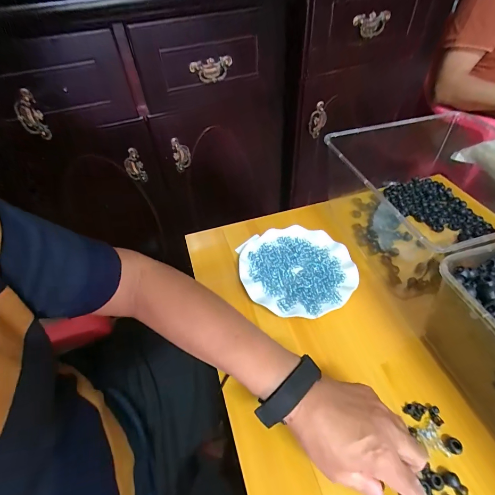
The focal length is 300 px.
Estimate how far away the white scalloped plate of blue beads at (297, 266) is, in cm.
49.9
